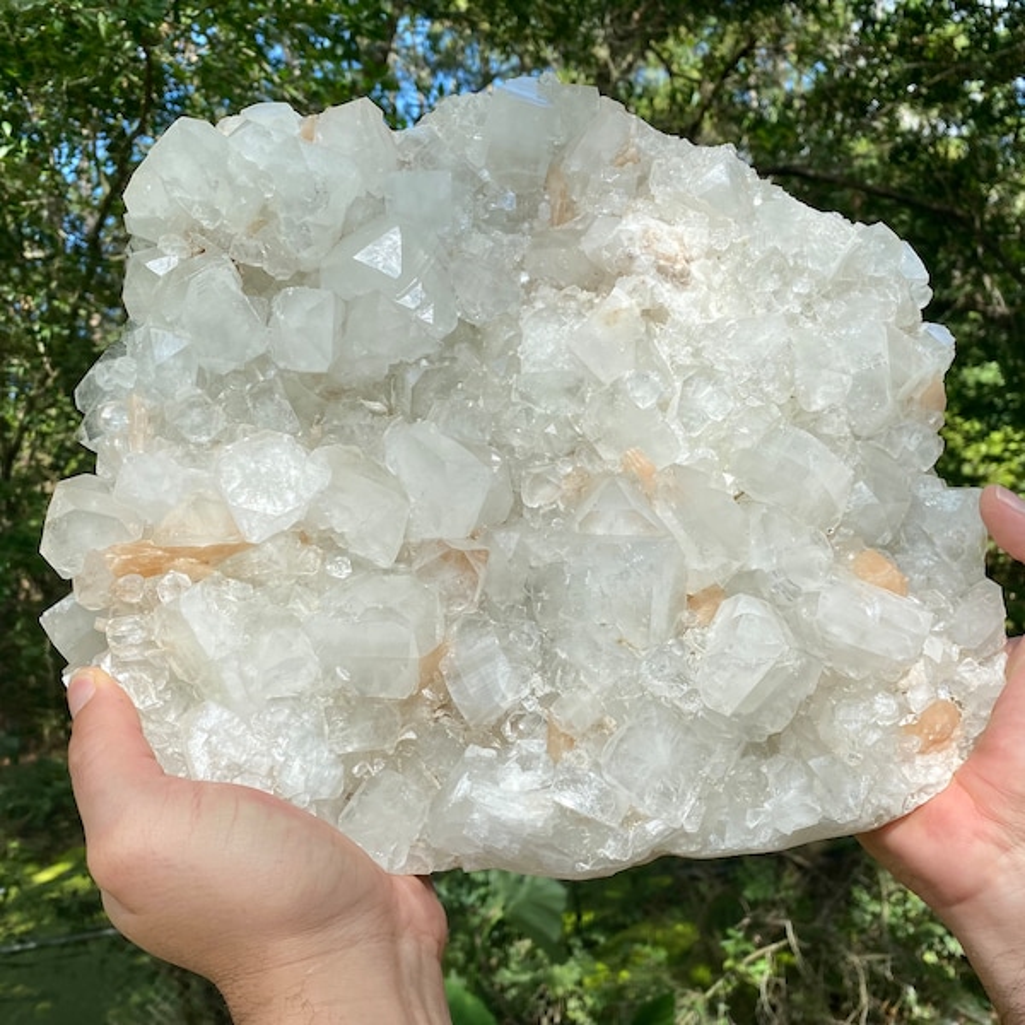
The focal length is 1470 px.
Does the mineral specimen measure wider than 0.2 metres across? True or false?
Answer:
True.
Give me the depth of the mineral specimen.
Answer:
0.442 metres.
